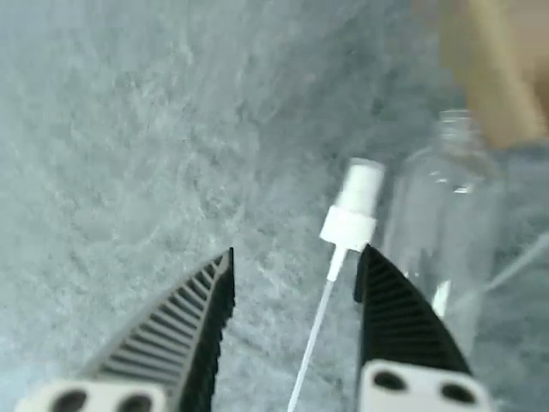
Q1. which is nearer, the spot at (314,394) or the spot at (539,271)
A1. Pretty sure it's the spot at (539,271).

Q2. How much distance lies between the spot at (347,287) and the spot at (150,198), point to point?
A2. ~115 mm

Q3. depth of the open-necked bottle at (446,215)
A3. Looks like 180 mm.

